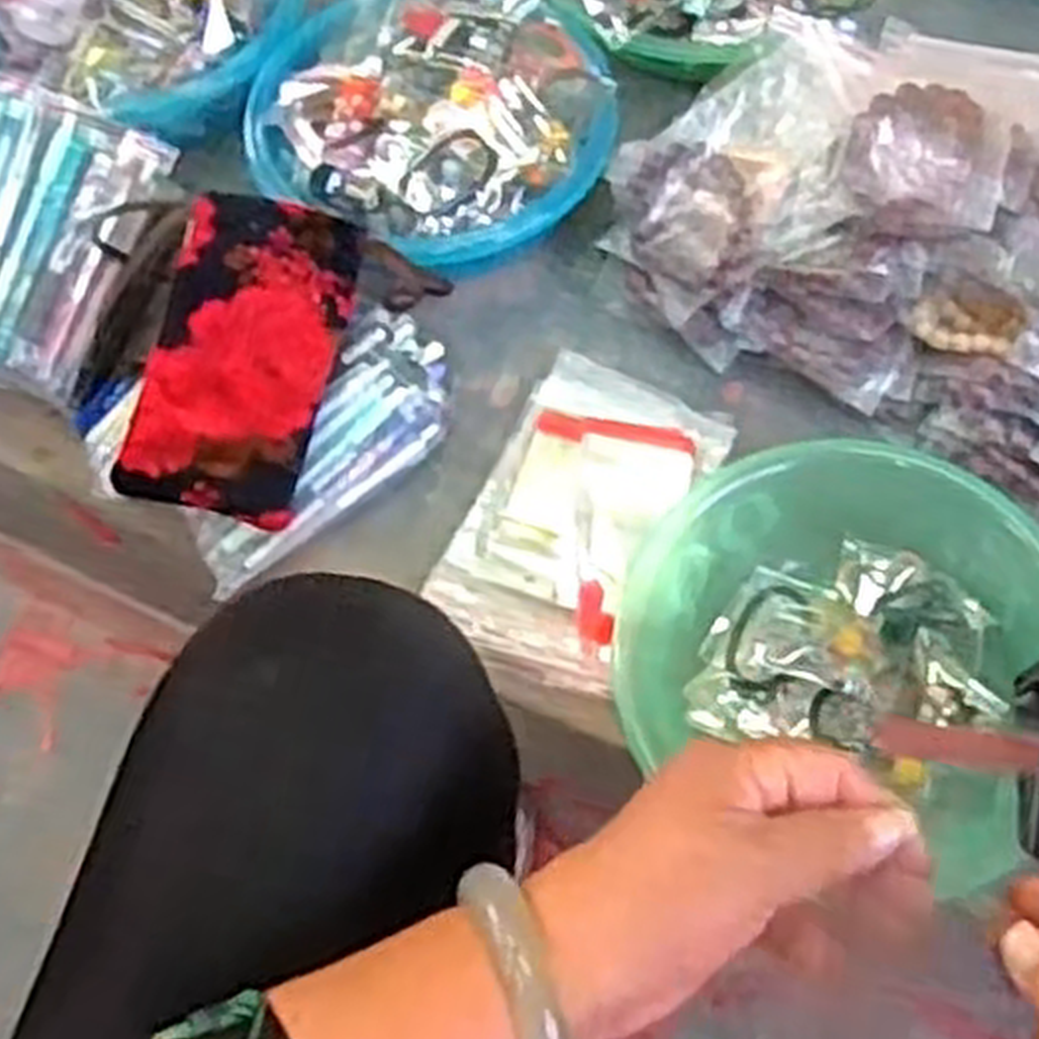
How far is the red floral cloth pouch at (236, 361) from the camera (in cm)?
72.2
